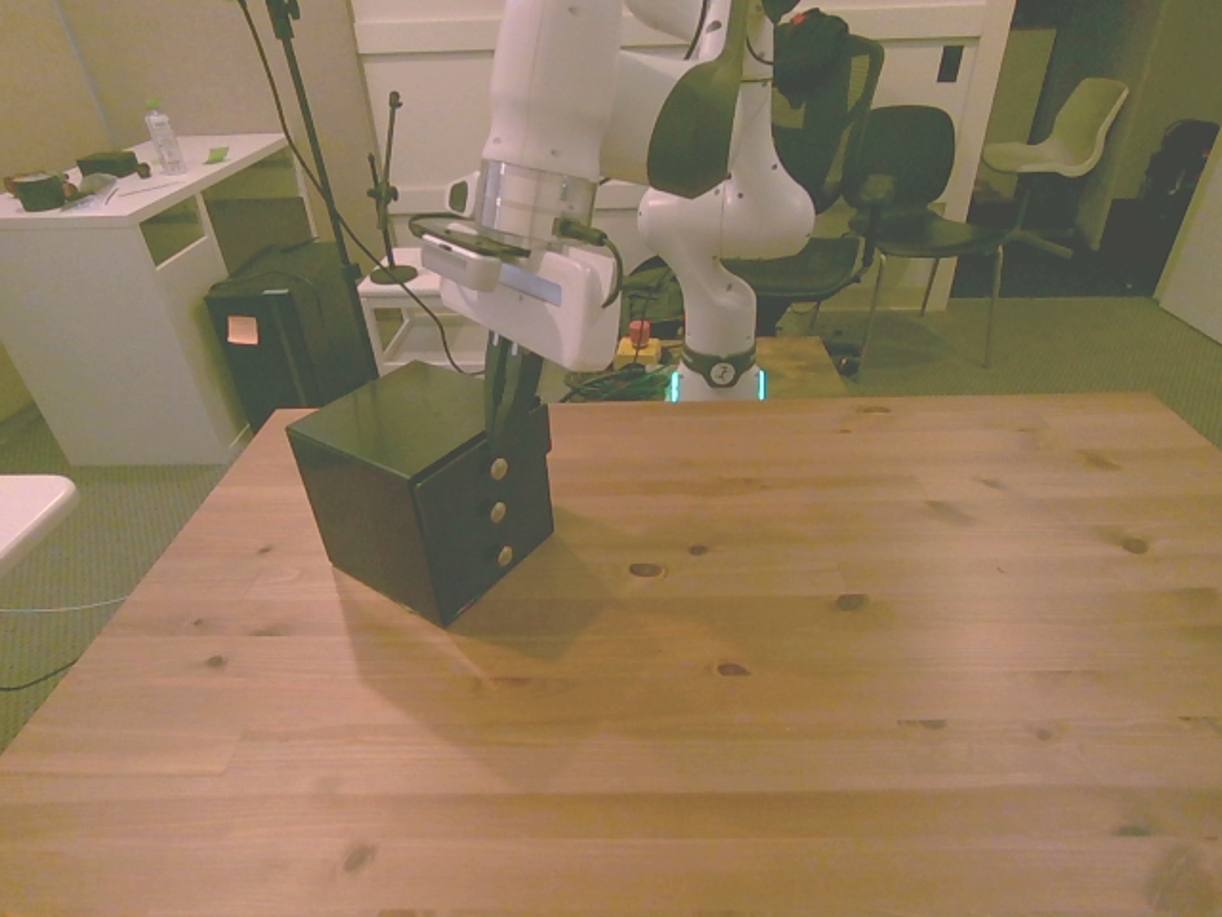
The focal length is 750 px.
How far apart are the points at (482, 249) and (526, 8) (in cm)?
16.9
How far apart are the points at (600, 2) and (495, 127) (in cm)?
10.4
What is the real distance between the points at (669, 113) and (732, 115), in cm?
4.8
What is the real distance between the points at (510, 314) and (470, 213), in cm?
7.9
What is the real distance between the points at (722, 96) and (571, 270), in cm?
18.1
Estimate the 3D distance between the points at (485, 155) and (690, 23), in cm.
28.3
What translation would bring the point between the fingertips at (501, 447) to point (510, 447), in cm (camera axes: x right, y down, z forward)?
0.9, 0.0, -0.4
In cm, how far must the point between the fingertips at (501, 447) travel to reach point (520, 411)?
4.1
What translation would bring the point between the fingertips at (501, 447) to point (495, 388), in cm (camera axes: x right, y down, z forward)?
-0.1, -4.8, -2.2
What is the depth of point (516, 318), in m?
0.560
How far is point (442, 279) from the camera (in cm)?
63.2
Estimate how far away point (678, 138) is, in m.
0.553
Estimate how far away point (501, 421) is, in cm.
60.3
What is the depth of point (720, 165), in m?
0.571
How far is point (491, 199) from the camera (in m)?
0.524
